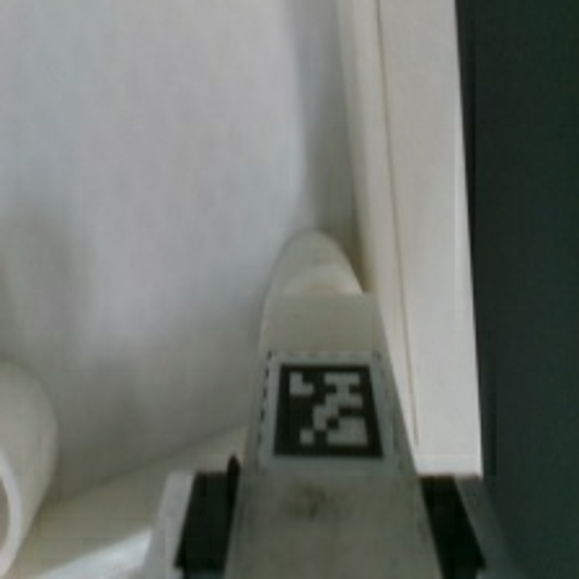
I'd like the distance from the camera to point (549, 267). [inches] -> 6.1 inches
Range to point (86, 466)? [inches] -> 6.0 inches
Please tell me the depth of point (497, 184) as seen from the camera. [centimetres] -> 14.8 centimetres
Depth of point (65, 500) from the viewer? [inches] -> 6.1 inches
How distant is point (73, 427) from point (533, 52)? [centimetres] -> 18.0 centimetres
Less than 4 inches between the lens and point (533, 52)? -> No
